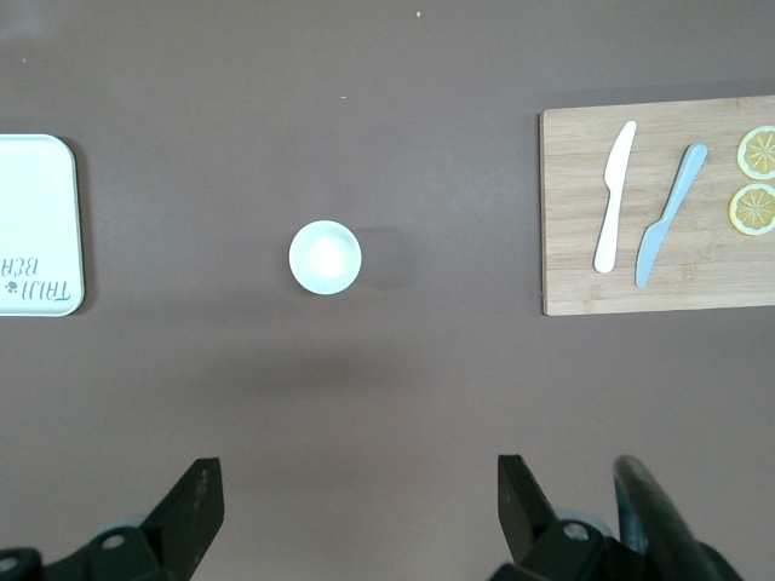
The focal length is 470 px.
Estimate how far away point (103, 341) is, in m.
0.59
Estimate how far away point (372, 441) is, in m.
0.60
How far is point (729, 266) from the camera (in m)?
0.55
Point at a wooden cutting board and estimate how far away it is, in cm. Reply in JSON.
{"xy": [709, 266], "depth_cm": 54.9}
